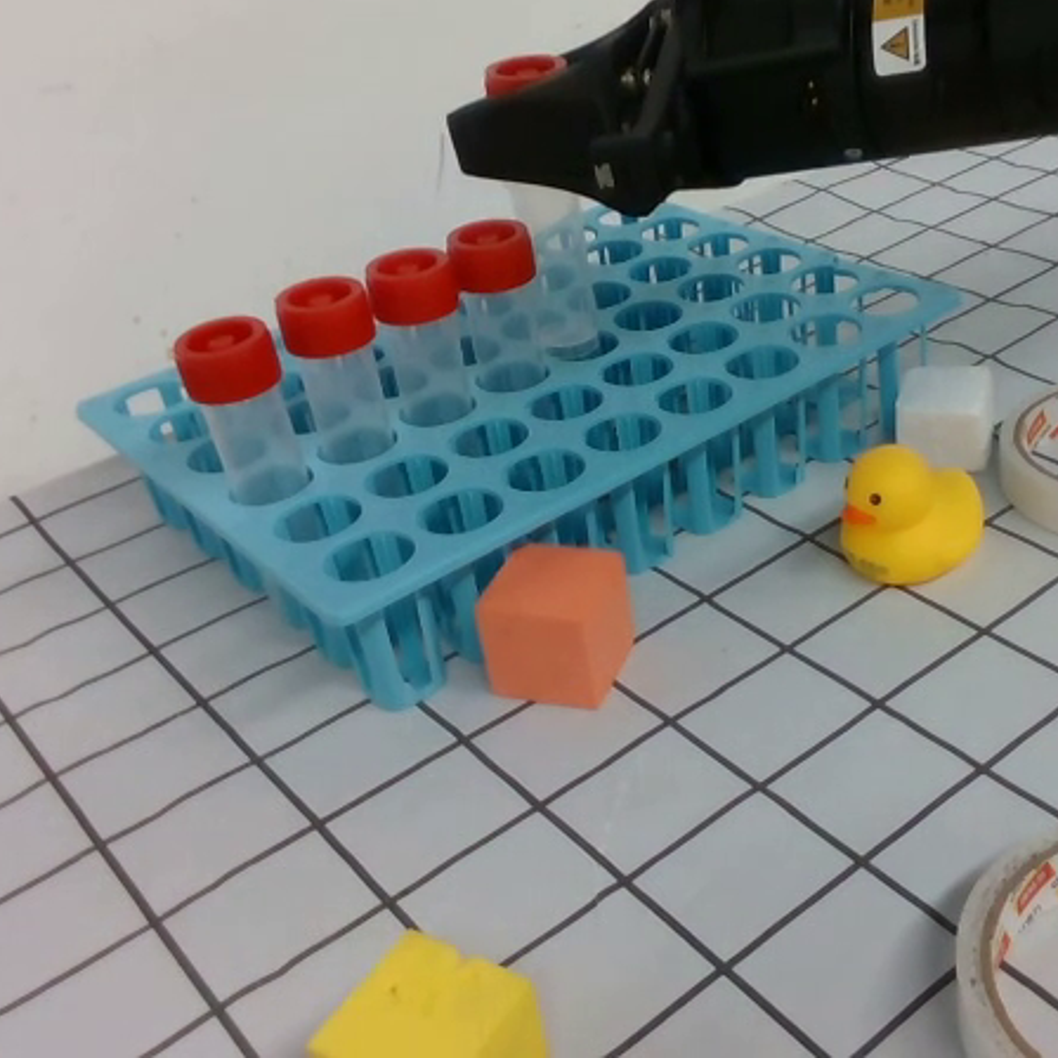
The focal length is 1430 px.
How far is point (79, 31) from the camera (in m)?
0.539
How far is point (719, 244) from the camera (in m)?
0.604
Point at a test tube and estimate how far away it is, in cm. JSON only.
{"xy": [225, 360], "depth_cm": 44.6}
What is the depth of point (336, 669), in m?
0.465
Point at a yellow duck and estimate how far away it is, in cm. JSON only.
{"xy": [912, 520], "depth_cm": 47.4}
